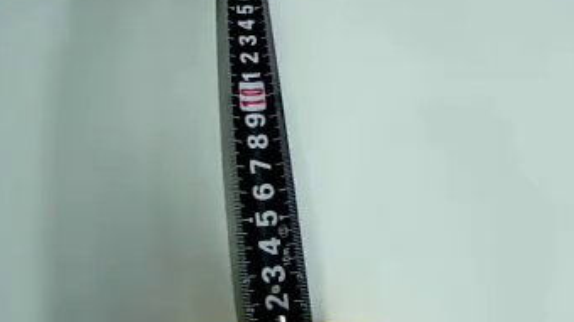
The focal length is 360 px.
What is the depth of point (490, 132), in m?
0.15
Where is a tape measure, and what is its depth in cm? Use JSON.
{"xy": [265, 226], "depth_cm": 12.2}
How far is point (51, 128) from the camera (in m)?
0.15
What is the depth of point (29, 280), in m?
0.13
